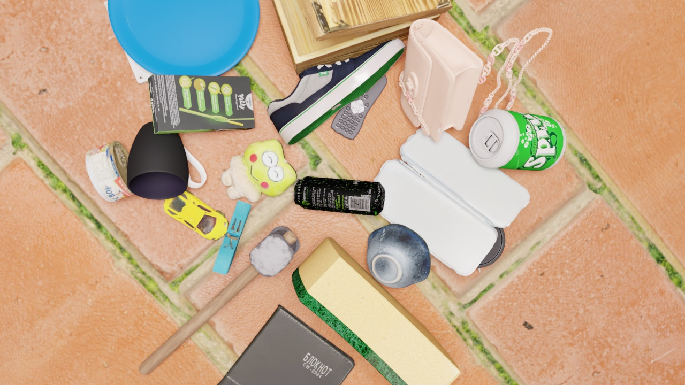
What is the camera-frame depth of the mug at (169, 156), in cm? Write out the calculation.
Edge pixels: (126, 169), (204, 169)
Real size across the line of sight ≈ 11.9 cm
Apparent size = 204 - 126 = 78 px
Focal length ≈ 490 px
Distance = focal length * real size / apparent size = 490 * 11.9 / 78 = 74.8 cm
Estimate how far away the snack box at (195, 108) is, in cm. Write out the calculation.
Edge pixels: (151, 104), (252, 99)
Real size across the line of sight ≈ 15.2 cm
Apparent size = sqrt((252 - 151)^2 + (104 - 99)^2) = 101 px
Distance = focal length * real size / apparent size = 490 * 15.2 / 101 = 73.7 cm
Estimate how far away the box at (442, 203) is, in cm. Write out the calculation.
Edge pixels: (382, 165), (493, 247)
Real size across the line of sight ≈ 21.4 cm
Apparent size = sqrt((493 - 382)^2 + (247 - 165)^2) = 138 px
Distance = focal length * real size / apparent size = 490 * 21.4 / 138 = 76.0 cm
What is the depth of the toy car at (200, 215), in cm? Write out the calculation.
Edge pixels: (166, 199), (223, 236)
Real size across the line of sight ≈ 10.8 cm
Apparent size = sqrt((223 - 166)^2 + (236 - 199)^2) = 68 px
Distance = focal length * real size / apparent size = 490 * 10.8 / 68 = 77.8 cm
